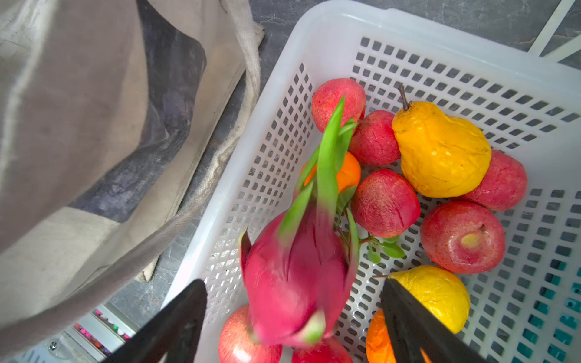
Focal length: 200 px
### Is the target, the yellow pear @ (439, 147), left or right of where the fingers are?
Right

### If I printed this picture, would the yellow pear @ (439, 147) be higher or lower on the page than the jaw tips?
Higher

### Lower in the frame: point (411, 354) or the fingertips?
Point (411, 354)

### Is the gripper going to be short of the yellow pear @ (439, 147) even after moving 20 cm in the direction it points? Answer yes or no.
No

